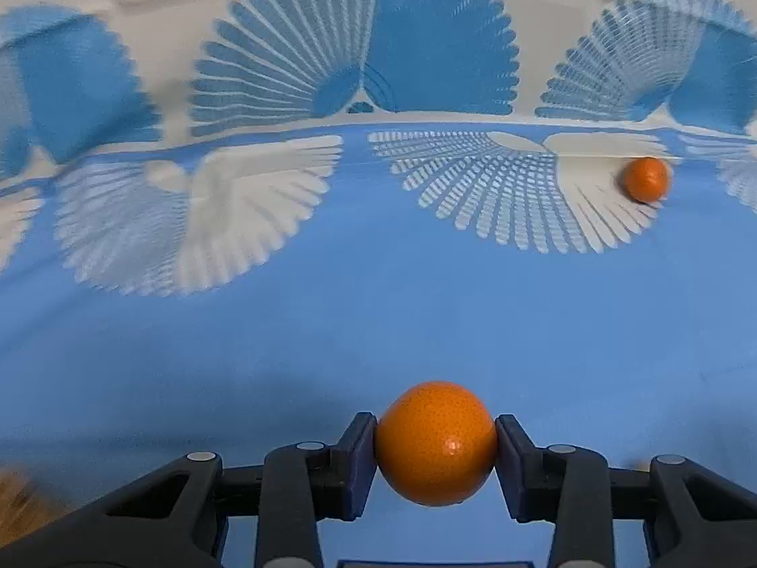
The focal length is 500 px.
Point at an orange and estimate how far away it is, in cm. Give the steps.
Position in the image: (435, 442)
Edges: (393, 488), (480, 401)
Size in the image = sqrt((480 - 393)**2 + (488 - 401)**2) = 123 px
Physical size ~ 3.5 cm
Depth = focal length * physical size / size in the image = 500 * 3.5 / 123 = 14.2 cm
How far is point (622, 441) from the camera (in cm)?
29.0
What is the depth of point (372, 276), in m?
0.33
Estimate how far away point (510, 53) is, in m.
0.37
